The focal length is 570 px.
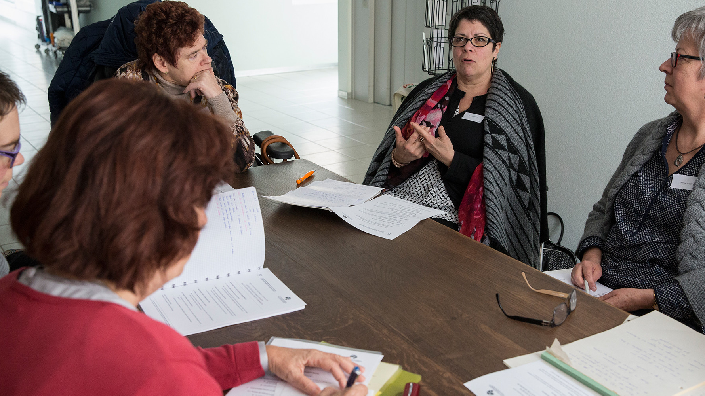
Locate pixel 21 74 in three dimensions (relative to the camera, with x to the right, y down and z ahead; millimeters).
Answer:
(-4839, -1814, 8374)

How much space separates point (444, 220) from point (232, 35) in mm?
6872

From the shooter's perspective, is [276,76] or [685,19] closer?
[685,19]

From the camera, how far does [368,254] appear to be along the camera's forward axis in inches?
57.5

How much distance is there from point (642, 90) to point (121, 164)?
243cm

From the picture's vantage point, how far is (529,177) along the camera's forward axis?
7.32ft

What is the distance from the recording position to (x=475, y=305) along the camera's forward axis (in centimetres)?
122

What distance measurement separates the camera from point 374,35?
258 inches

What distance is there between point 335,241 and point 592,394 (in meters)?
0.78

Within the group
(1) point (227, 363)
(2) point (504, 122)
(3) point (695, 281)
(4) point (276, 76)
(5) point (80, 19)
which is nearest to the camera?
(1) point (227, 363)

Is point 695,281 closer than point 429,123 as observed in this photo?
Yes

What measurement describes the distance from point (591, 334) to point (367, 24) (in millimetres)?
5827

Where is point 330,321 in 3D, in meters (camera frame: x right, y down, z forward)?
(-0.04, 0.25, 1.16)

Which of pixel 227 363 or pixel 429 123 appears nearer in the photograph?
pixel 227 363

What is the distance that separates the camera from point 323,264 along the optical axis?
141 centimetres

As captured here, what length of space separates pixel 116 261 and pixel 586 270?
149 cm

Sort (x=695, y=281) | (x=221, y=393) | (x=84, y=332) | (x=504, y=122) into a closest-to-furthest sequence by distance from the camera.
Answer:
1. (x=84, y=332)
2. (x=221, y=393)
3. (x=695, y=281)
4. (x=504, y=122)

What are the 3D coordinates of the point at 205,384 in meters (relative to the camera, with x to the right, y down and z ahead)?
(-0.17, 0.22, 0.68)

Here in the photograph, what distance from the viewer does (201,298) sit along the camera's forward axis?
1256 millimetres

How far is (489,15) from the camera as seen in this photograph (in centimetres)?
230

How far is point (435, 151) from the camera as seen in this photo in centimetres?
213

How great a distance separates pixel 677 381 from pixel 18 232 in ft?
3.38

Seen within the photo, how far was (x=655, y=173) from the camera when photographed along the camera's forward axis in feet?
5.73
